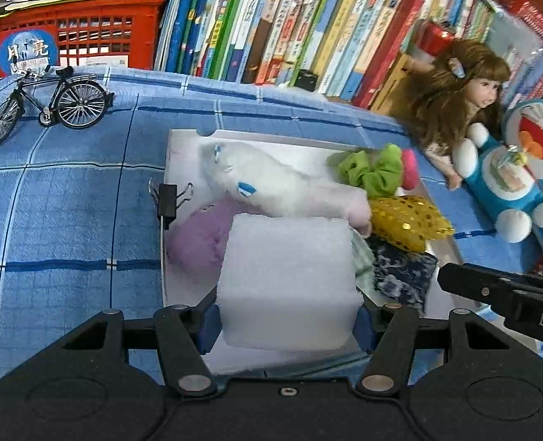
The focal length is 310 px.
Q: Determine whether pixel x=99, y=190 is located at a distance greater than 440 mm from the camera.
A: Nope.
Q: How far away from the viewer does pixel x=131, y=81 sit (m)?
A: I'd say 0.349 m.
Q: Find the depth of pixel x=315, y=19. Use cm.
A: 39.5 cm or so.
